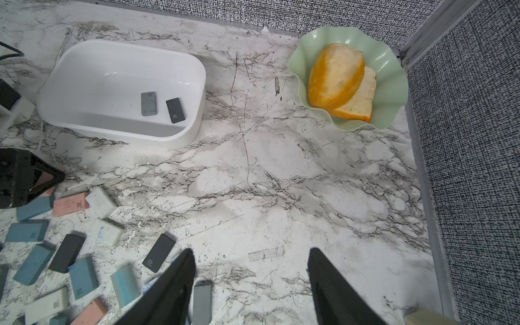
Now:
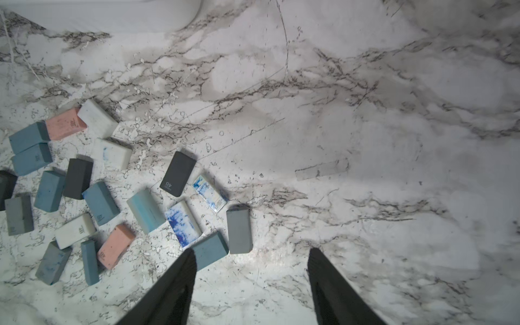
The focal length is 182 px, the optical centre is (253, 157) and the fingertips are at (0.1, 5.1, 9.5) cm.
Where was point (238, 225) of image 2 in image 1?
[202, 299]
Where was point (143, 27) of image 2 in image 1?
[153, 143]
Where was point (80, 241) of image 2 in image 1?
[50, 317]
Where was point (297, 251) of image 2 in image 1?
[246, 323]
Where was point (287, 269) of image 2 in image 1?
out of view
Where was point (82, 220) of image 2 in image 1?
[60, 294]
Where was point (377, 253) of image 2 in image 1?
[303, 323]
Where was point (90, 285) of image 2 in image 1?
out of view
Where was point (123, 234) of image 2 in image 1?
[98, 308]
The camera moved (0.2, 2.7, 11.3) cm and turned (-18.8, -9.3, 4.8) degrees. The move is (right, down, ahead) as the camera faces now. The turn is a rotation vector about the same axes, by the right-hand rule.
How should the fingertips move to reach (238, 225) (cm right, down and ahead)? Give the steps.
Match in image 1: (202, 299)
Lens distortion: small
Corrected for the turn = (202, 299) rotated by (18.8, 9.3, -4.8) degrees = (246, 220)
Disparity in x = 246 - 238 = 8 px, too small to triangulate
Depth by eye: about 20.4 cm
Right of the camera: about -1.6 cm
Down from the camera: about 7.1 cm
From the fingertips = (right, down, depth) - fingertips = (-1.6, 7.1, 20.4) - (0.1, 5.1, 9.5) = (-1.7, 2.0, 10.9) cm
Between the fingers? no
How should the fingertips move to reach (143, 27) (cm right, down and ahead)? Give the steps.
Match in image 1: (153, 143)
Lens distortion: small, but non-square pixels can throw off triangulation
Depth by eye: about 21.3 cm
Right of the camera: about -12.9 cm
Down from the camera: about -14.2 cm
From the fingertips = (right, down, depth) - fingertips = (-12.9, -14.2, 21.3) - (0.1, 5.1, 9.5) = (-13.0, -19.3, 11.8) cm
Between the fingers? no
